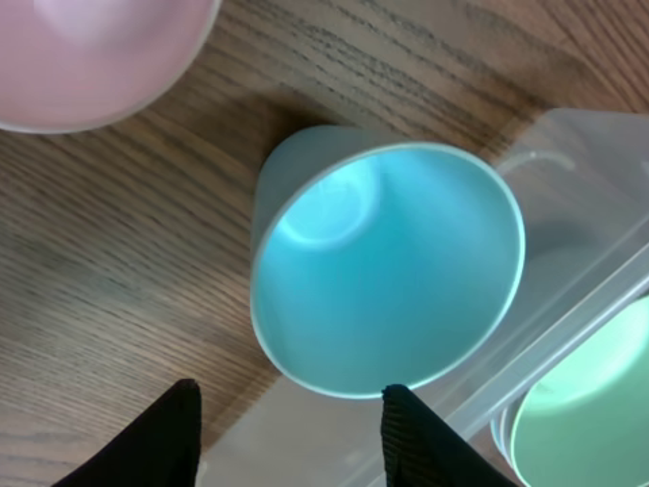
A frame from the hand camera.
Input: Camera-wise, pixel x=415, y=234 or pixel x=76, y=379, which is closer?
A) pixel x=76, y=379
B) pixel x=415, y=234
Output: B)
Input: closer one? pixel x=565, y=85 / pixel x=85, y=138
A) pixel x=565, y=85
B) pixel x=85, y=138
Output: B)
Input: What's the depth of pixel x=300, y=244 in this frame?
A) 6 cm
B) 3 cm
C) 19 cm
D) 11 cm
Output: C)
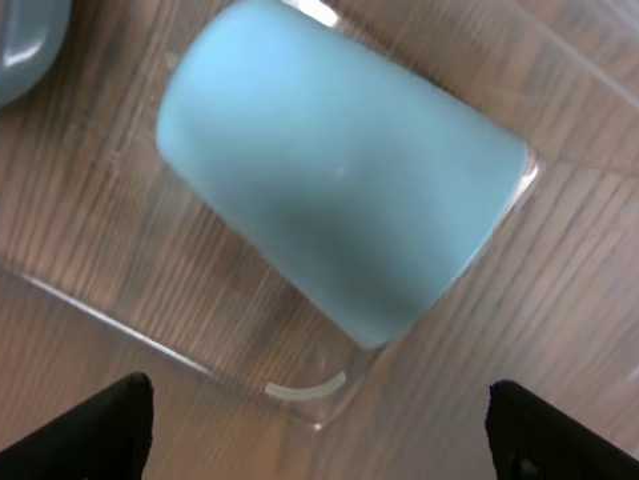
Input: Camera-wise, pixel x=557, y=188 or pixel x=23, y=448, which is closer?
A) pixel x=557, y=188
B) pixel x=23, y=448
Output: B)
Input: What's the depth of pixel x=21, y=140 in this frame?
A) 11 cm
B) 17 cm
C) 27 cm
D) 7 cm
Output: B)
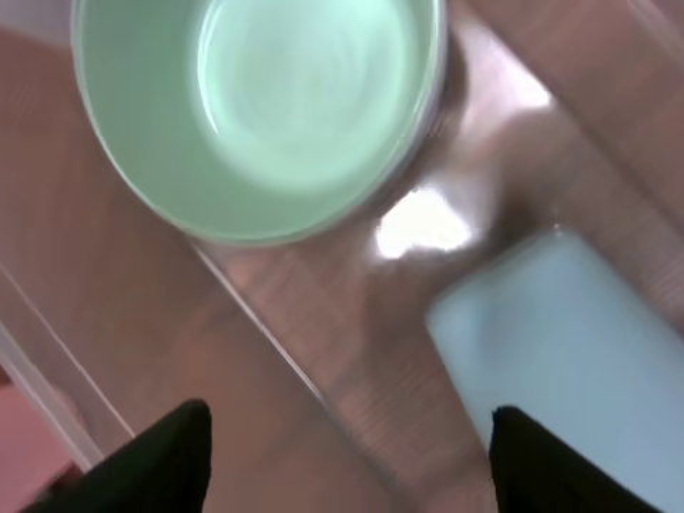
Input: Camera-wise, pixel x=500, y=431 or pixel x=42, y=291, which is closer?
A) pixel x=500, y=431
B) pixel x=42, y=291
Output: A)
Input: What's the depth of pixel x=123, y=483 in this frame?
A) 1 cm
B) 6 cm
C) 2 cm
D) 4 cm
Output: B)
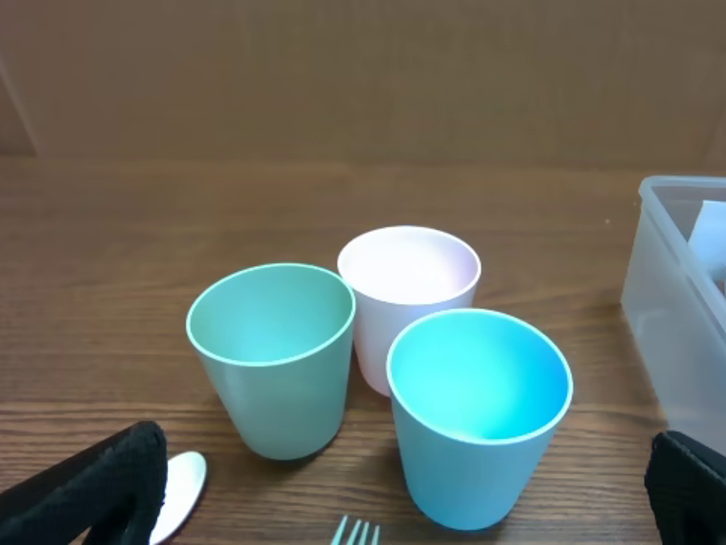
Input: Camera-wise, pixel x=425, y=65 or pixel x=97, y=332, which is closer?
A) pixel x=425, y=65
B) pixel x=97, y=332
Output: B)
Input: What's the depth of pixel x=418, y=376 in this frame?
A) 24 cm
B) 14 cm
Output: A)
